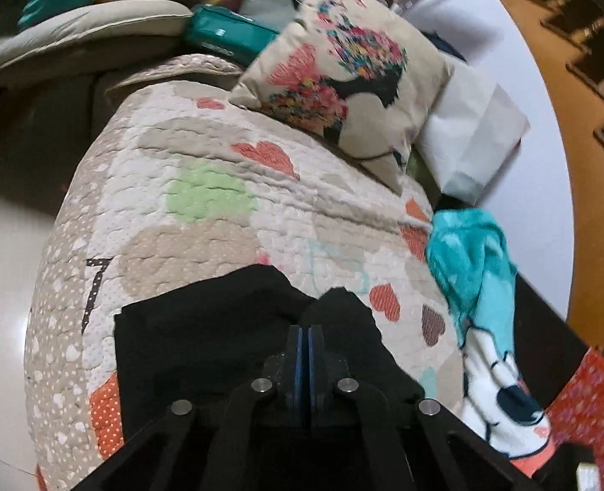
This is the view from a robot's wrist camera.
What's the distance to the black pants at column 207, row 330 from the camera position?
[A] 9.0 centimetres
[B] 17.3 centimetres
[B]
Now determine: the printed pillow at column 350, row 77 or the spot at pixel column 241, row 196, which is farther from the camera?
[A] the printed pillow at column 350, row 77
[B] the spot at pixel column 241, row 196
[A]
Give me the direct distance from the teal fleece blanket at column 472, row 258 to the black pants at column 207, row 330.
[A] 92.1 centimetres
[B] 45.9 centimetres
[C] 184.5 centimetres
[B]
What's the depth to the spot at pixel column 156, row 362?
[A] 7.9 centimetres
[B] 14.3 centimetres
[B]
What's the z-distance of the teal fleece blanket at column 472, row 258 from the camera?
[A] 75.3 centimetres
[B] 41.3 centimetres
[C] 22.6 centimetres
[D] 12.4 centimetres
[B]
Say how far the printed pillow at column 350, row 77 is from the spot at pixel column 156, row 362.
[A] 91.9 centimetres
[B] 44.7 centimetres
[B]
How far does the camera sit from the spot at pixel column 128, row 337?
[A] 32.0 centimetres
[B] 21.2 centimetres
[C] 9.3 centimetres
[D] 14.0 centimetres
[D]
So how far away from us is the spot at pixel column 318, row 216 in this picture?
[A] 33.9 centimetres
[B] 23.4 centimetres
[A]
